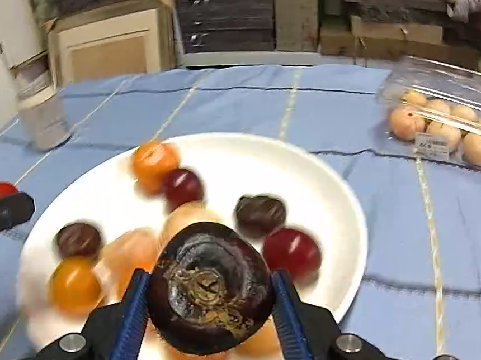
Q1. Should the dark brown fruit @ <210, 295> go down or up in the frame in order to reach the white plate @ <235, 164>?
A1. Up

Q2. With fingers that open to 80 mm, is the dark brown fruit @ <210, 295> too wide for the gripper to close around it?
A2. No

Q3. Is the dark brown fruit @ <210, 295> at a larger or smaller distance from the camera than the white plate @ <235, 164>? Say farther or closer.
A3. Closer

